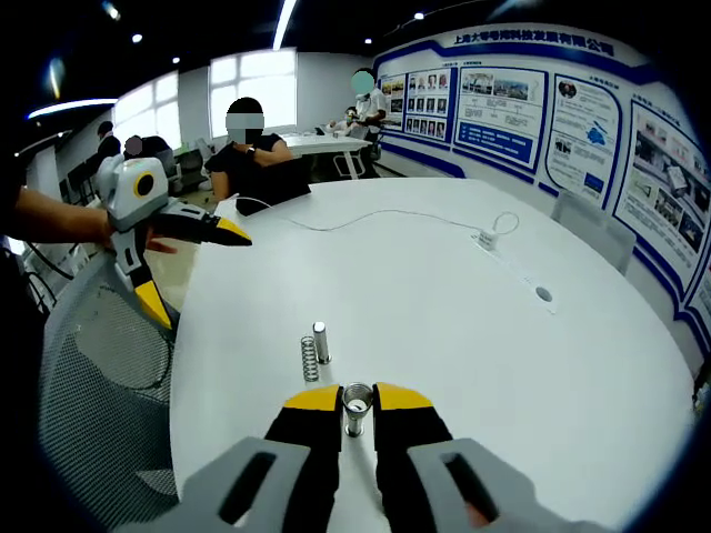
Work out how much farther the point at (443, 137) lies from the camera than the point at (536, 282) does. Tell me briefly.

About 211.8 cm further away.

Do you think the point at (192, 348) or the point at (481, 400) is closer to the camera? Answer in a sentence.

It looks like the point at (481, 400) is nearer.

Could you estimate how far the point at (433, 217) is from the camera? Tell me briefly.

56.2 cm from the camera.

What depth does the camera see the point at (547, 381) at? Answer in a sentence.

It's about 20.5 cm away.

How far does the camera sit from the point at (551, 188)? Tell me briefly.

About 141.9 cm.

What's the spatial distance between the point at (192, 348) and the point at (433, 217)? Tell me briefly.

57.2 cm or so.

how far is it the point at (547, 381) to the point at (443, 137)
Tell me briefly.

Just about 308.4 cm.

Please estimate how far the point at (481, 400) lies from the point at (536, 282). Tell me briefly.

Around 29.8 cm.

